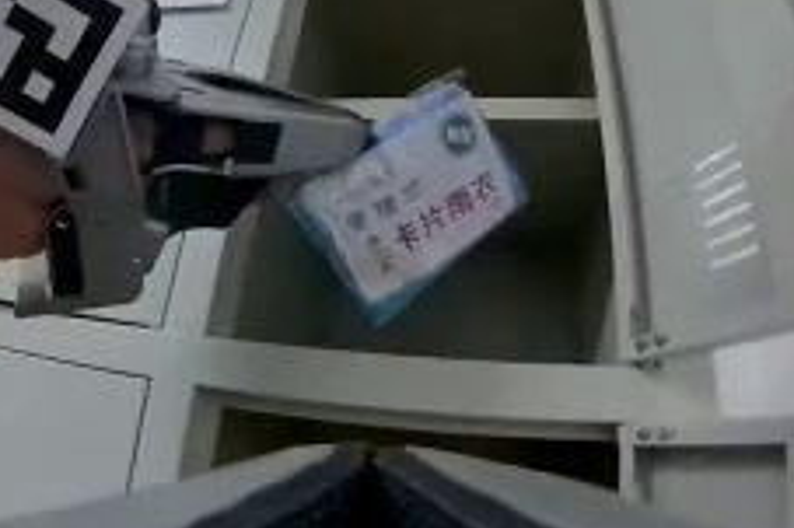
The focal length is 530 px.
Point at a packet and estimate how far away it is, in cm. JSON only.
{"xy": [403, 208], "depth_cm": 27.2}
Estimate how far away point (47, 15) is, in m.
0.157
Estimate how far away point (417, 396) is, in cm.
27.5
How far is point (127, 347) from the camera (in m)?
0.313
